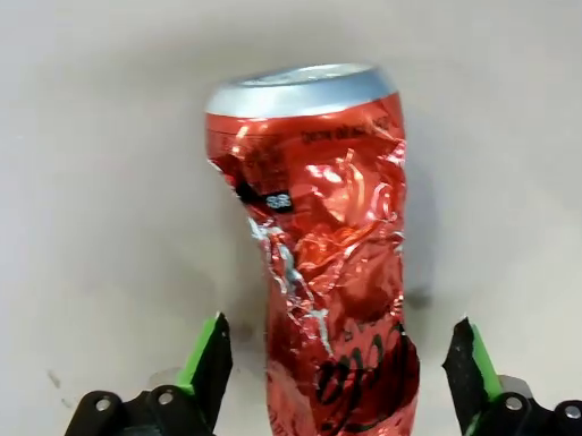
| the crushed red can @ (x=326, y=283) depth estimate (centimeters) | 10.4 |
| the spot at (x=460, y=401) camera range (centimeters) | 11.8 |
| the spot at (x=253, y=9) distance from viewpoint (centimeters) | 11.7 |
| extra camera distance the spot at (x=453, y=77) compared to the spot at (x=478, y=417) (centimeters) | 2.4 |
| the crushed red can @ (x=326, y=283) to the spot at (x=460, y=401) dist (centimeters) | 6.5 |
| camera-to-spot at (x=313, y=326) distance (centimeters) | 10.7 |
